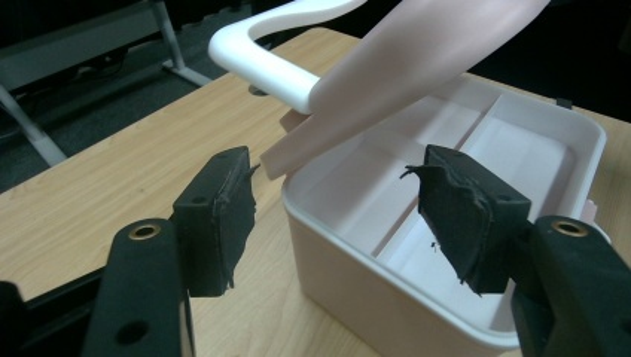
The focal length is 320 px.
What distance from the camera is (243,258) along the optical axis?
0.316 metres

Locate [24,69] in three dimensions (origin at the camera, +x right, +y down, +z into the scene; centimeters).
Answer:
(-117.7, -44.4, 129.7)

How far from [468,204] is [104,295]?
8.1 cm

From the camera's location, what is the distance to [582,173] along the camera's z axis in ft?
0.717

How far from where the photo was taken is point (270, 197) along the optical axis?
0.369 metres

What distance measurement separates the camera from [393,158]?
10.05 inches

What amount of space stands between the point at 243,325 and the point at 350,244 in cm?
15.3

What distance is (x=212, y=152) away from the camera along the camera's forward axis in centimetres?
42.6

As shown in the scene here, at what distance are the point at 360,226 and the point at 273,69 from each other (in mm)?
118

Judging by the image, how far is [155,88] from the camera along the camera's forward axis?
170.8 centimetres

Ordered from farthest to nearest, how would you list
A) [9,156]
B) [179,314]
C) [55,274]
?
[9,156] > [55,274] > [179,314]

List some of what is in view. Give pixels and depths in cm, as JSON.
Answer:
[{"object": "wooden table", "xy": [112, 179], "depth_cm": 39.3}, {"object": "raised lid", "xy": [402, 67], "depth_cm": 10.9}, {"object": "white handle", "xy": [261, 63], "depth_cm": 14.8}, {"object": "pink box", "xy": [387, 296], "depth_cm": 18.4}, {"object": "divider", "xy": [481, 130], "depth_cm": 27.1}]

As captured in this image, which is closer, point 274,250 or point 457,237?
point 457,237

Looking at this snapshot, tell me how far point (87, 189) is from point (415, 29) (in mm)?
418

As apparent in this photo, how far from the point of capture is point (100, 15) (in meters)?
1.468

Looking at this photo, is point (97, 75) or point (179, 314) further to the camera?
point (97, 75)

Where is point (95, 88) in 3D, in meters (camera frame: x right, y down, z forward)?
(-1.174, -0.483, 1.712)

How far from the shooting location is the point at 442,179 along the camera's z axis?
0.094 m
